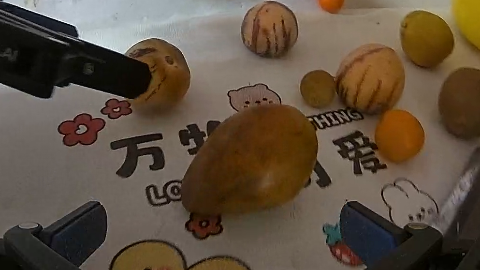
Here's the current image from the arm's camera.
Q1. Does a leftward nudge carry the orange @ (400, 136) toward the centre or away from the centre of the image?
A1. Toward the centre.

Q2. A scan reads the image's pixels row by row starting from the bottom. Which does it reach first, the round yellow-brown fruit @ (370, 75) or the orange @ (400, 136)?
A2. The orange.

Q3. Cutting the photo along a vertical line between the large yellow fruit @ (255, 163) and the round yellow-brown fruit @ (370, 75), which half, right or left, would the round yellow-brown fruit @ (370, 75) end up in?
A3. Right.

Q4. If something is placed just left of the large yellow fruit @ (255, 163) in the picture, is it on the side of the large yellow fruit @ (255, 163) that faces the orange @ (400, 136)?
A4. No.

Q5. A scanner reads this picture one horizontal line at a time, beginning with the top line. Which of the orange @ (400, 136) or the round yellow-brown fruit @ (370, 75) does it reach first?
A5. The round yellow-brown fruit.

